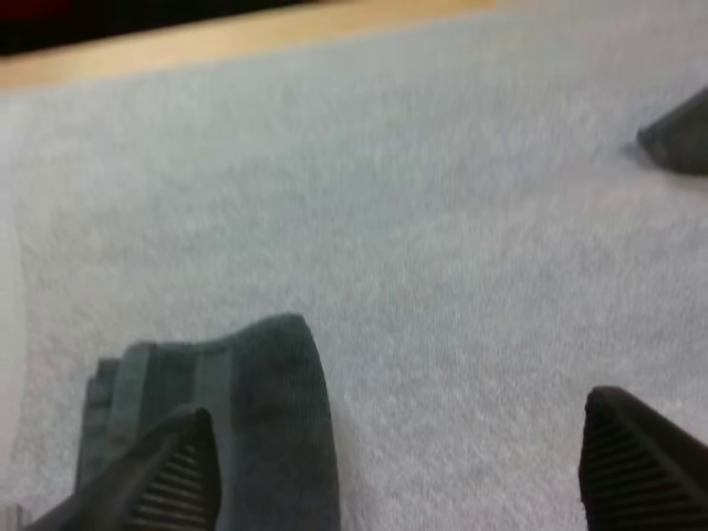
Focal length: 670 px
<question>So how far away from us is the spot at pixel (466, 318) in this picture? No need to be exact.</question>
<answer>466mm from the camera.</answer>
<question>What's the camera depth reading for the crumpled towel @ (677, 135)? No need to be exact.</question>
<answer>About 510mm.</answer>
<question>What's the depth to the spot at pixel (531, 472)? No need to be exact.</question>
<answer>406mm from the camera.</answer>
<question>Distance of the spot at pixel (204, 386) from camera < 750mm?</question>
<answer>Yes</answer>
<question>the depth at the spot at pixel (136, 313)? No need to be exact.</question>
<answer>The depth is 478mm.</answer>
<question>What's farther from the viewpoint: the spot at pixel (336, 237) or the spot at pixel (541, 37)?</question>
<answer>The spot at pixel (541, 37) lies farther out.</answer>
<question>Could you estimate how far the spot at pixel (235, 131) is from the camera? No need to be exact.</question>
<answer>Looks like 572mm.</answer>
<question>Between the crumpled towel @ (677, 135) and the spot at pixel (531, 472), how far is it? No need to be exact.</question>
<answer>My estimate is 281mm.</answer>
